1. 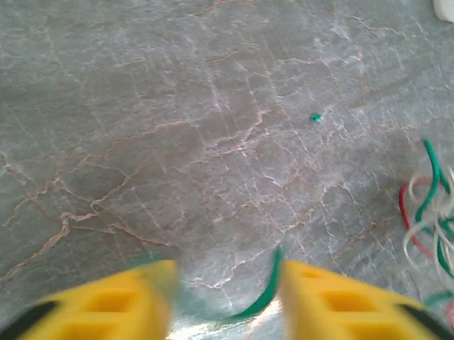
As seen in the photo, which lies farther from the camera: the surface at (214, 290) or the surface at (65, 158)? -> the surface at (214, 290)
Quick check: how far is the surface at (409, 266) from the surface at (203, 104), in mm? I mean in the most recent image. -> 175 millimetres
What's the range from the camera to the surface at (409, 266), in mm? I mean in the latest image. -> 188 millimetres
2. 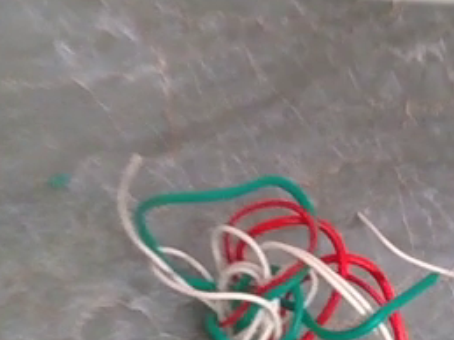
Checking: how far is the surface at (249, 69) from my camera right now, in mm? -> 266 millimetres
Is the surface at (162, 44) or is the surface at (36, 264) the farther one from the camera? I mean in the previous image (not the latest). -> the surface at (162, 44)
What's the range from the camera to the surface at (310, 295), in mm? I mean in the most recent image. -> 233 millimetres
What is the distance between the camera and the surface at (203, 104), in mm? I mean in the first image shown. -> 140 millimetres
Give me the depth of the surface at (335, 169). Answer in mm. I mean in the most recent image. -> 265 millimetres
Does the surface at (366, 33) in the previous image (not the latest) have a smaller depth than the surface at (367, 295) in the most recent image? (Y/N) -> Y
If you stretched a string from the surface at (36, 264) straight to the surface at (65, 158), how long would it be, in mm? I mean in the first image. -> 44 millimetres
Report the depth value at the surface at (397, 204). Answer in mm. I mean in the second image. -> 271 millimetres
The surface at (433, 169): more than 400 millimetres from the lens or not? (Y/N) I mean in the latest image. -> N
